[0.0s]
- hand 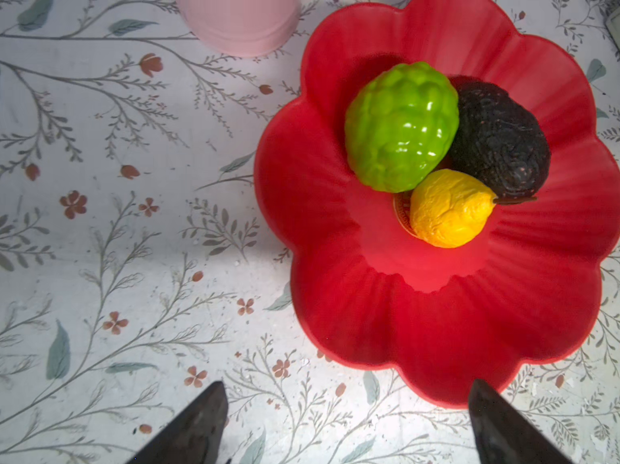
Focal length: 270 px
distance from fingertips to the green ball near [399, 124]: 12.7 cm
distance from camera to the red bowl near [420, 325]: 19.9 cm
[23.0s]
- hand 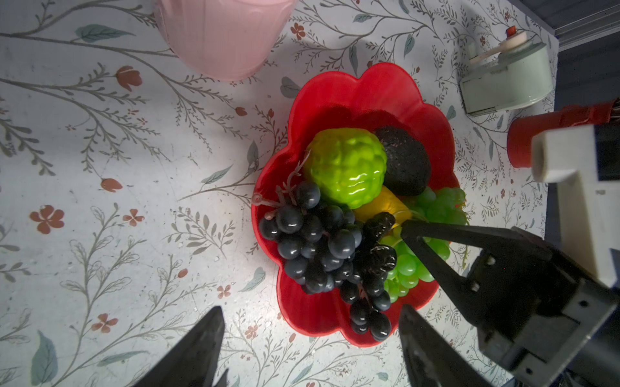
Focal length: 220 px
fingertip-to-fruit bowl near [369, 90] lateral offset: Right by 6.1 cm
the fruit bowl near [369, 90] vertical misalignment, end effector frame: Up by 7.7 cm
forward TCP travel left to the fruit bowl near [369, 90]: 17.1 cm
